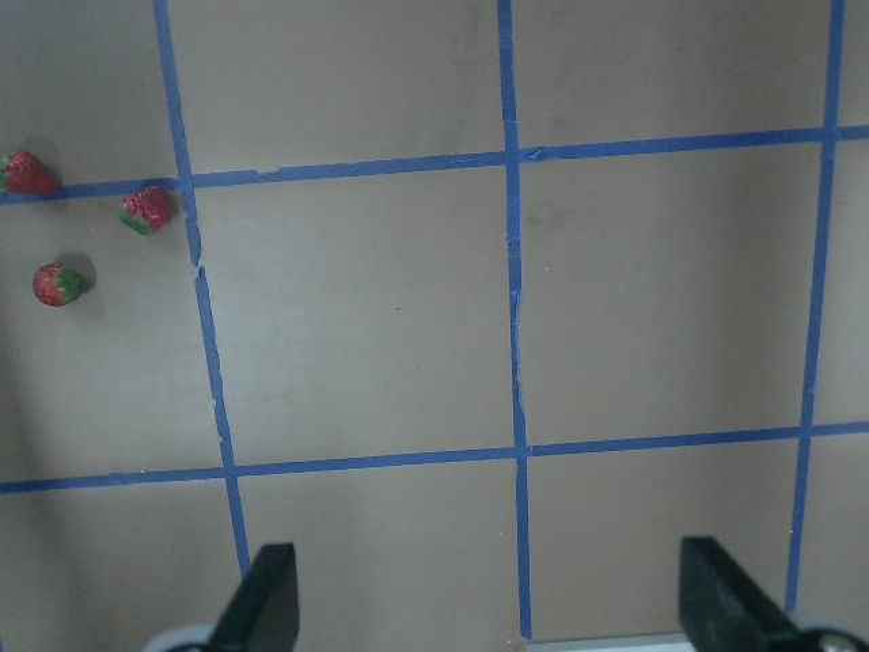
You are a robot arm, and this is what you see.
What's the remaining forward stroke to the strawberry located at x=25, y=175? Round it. Estimated 0.29 metres.
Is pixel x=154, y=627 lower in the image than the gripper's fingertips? Yes.
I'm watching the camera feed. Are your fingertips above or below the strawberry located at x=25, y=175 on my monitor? The fingertips appear below the strawberry located at x=25, y=175 in the picture.
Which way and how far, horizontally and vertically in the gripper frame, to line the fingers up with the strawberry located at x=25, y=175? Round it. The gripper should go 0.31 metres to the left and 0.13 metres up.
